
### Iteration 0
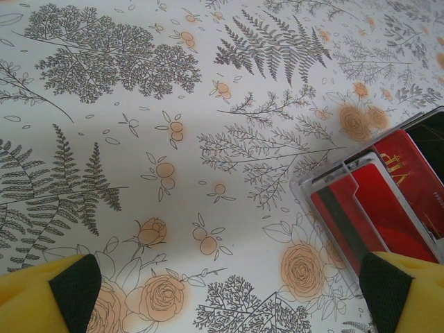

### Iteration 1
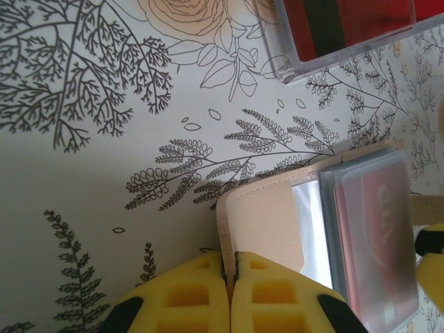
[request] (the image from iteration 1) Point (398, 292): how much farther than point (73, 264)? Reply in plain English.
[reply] The additional distance from the camera to point (398, 292), beyond point (73, 264), is 73mm.

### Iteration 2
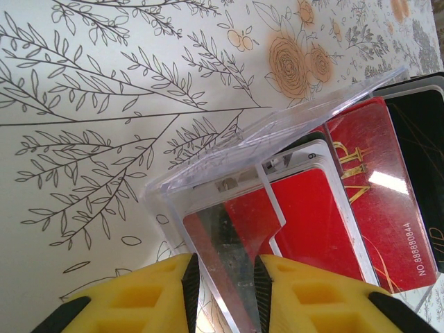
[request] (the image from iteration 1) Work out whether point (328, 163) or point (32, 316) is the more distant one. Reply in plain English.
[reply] Measured from the camera, the farther of point (328, 163) and point (32, 316) is point (328, 163).
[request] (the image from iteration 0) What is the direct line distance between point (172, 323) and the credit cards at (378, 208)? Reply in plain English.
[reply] Between point (172, 323) and the credit cards at (378, 208), the distance is 162mm.
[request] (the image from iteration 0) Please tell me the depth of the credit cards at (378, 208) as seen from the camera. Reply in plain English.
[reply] The credit cards at (378, 208) are at a depth of 199mm.
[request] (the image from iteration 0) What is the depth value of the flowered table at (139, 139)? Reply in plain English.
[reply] The camera's distance to the flowered table at (139, 139) comes out to 195mm.
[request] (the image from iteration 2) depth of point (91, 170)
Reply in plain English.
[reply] Point (91, 170) sits 93mm from the camera.
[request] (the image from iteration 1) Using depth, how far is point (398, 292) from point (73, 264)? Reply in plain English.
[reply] The distance from point (398, 292) to point (73, 264) is 156mm.
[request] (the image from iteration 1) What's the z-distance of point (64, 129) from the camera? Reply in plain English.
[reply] The camera's distance to point (64, 129) comes out to 69mm.
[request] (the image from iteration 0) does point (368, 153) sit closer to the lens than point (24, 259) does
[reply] No.
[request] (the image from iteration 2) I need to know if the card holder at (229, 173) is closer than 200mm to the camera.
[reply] Yes.
